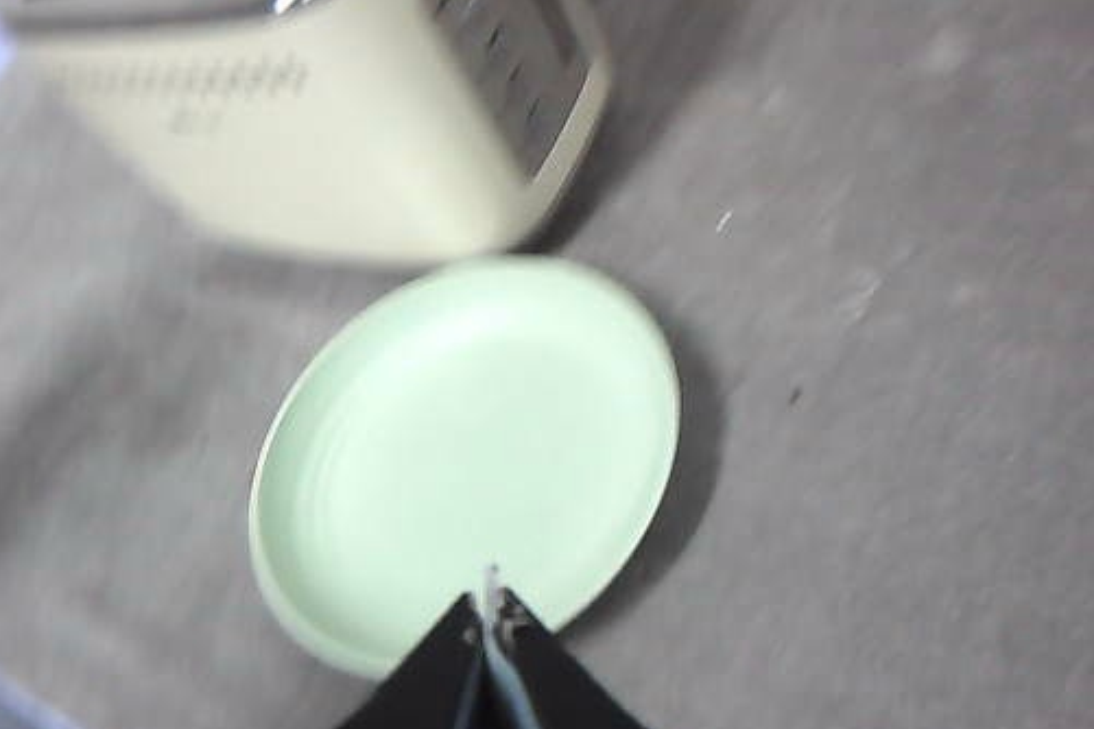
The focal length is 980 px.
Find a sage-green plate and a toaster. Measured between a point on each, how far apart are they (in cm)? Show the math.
Sage-green plate: at (488, 420), depth ≈ 44.2 cm
Toaster: at (376, 90), depth ≈ 38.6 cm
Offset in the image plane ≈ 13.6 cm
Depth offset = 44.2 - 38.6 = 5.6 cm
Straight-line distance = √(offset in the image plane² + depth offset²) = √(13.6² + 5.6²) = 14.7 cm
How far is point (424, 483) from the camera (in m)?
0.441
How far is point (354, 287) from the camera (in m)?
0.532
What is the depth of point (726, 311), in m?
0.422
